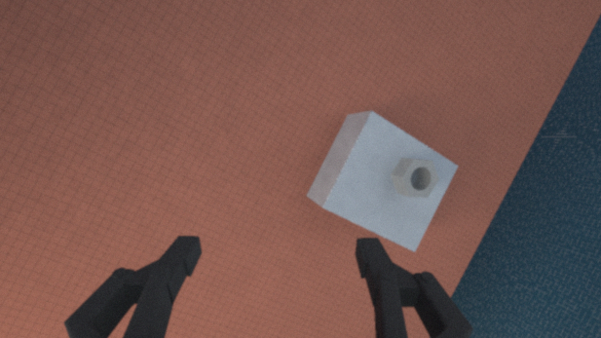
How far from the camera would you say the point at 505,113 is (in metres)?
0.398

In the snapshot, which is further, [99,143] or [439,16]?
[439,16]

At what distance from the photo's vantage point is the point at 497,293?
628 millimetres

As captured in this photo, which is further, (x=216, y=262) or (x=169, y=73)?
(x=216, y=262)

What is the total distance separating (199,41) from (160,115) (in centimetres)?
8.7

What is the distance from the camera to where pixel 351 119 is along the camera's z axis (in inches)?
12.45

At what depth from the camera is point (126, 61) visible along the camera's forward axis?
0.266 m

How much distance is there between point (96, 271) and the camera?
28.0cm

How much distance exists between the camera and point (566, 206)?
59.5 cm

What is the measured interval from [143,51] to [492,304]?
81.1 cm

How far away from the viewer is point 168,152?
0.285 metres

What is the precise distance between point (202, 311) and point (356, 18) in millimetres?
386

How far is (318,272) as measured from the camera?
0.348 metres

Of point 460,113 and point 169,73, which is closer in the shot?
point 169,73

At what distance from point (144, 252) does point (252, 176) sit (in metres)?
0.141

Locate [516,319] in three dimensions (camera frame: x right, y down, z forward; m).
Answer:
(0.450, 0.315, 0.574)

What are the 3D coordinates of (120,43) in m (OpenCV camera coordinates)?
(-0.175, -0.122, 0.263)
